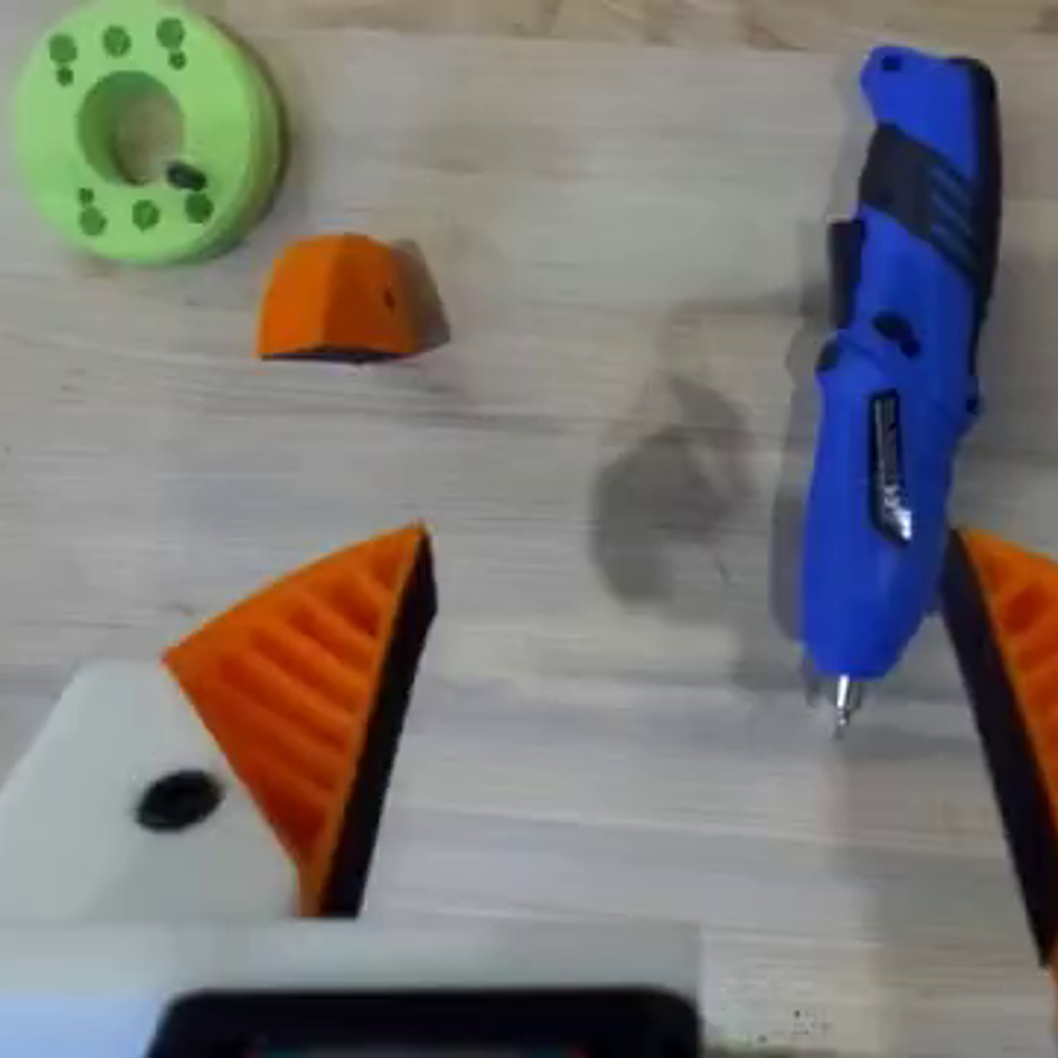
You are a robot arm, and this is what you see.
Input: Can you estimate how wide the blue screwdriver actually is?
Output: approximately 0.053 metres
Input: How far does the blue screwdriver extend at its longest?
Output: approximately 0.212 metres
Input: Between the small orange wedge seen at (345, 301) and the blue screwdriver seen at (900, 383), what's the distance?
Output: approximately 0.171 metres
